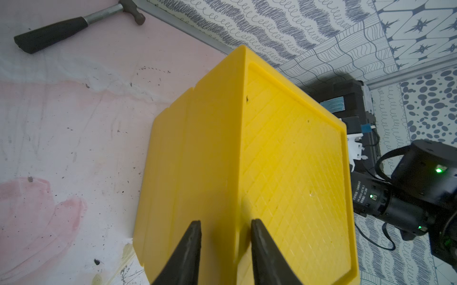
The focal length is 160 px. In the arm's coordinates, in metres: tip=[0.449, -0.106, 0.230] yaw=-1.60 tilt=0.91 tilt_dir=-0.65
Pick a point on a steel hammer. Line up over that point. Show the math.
Steel hammer: at (65, 28)
Spot straight below the gripper: (226, 229)
Gap right in the image: about -0.130 m
Gap up in the image: about 0.216 m
Image right, in the arm's axes = (cos(yaw), sin(yaw)) = (cos(-1.60), sin(-1.60)) = (-0.029, -1.000)
Image up, in the arm's axes = (-sin(yaw), cos(yaw)) = (1.000, -0.029)
Move = gap right * image right + gap up * image up = -0.130 * (-0.029, -1.000) + 0.216 * (1.000, -0.029) = (0.220, 0.124) m
Target = tip + move = (0.449, -0.106) + (0.220, 0.124) = (0.669, 0.018) m
Distance to move = sqrt(0.220^2 + 0.124^2) = 0.253 m
Lined up already (within 0.02 m)? 0.253 >= 0.02, so no
